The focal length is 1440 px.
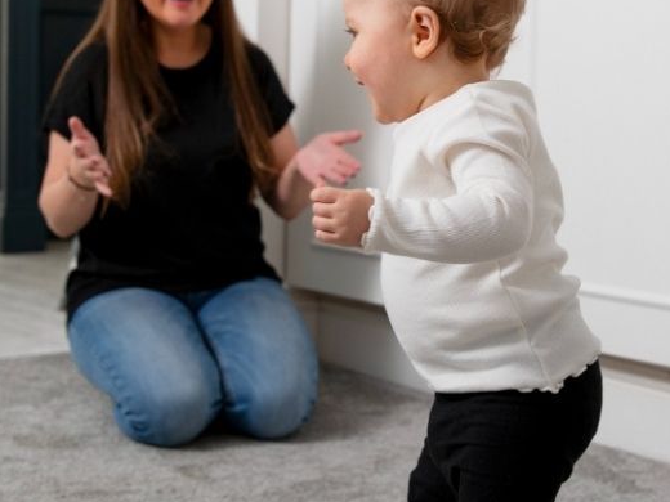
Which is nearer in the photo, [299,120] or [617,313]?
[617,313]

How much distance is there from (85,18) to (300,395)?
77.3 inches

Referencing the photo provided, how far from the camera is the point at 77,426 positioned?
153 cm

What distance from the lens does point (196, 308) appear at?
167 cm

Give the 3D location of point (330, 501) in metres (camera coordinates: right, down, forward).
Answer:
(0.00, 0.22, 1.24)

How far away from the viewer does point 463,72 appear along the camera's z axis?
2.57 feet

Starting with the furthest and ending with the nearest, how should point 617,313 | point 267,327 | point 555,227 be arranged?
point 267,327 > point 617,313 > point 555,227

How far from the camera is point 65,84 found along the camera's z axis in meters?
1.62

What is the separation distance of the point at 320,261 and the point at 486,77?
100cm

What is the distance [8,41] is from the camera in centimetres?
315

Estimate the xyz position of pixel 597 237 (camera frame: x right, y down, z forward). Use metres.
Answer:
(0.25, -0.01, 1.36)

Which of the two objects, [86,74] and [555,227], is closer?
[555,227]

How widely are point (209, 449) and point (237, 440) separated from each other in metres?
0.05

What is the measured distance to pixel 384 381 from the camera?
5.58ft

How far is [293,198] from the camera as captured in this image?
64.8 inches

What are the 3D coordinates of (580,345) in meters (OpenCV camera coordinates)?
(0.14, 0.05, 0.83)

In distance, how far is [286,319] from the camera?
5.30ft

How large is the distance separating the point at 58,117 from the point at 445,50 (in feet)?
3.04

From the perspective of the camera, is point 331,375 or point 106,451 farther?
point 331,375

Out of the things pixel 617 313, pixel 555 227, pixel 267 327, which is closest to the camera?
pixel 555 227

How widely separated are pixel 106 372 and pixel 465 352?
2.66 ft

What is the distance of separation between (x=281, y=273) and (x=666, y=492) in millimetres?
751

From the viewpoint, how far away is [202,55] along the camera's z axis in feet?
5.35
